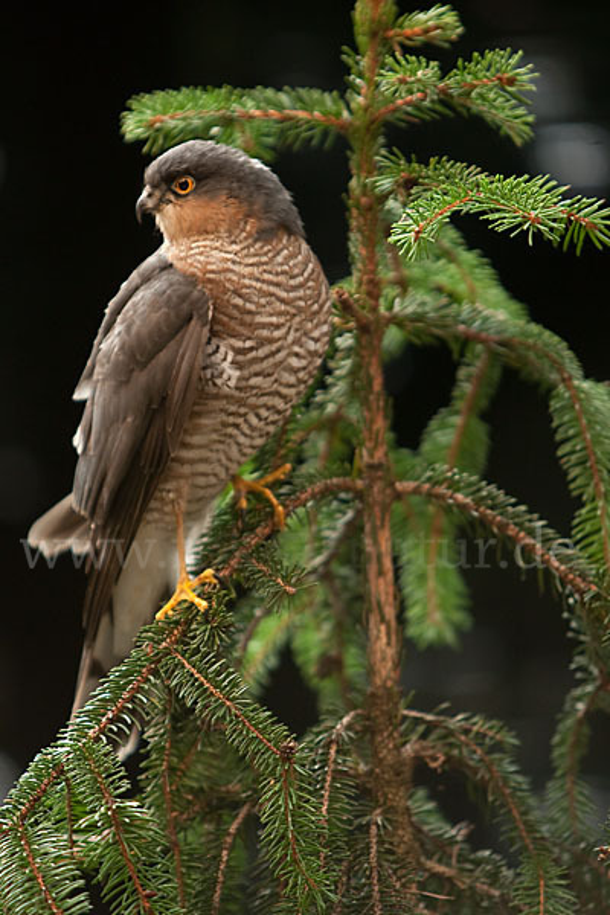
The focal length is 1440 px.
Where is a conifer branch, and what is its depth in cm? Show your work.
Position in the image: (504, 531)
Edge pixels: (400, 481), (598, 589)
Span in the image = √((598 - 400)² + (589 - 481)²) = 226 px
True span ≈ 10.7 cm
Distance from the camera = focal length · true span / span in the image = 1440 · 10.7 / 226 = 68.2 cm
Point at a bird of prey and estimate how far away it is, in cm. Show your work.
Position in the image: (185, 383)
Edge pixels: (75, 708), (258, 163)
Span in the image = √((258 - 75)² + (708 - 163)²) = 575 px
True span ≈ 28.5 cm
Distance from the camera = focal length · true span / span in the image = 1440 · 28.5 / 575 = 71.4 cm
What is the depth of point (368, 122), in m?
0.683
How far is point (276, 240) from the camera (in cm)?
72.4
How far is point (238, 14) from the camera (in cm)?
99.1
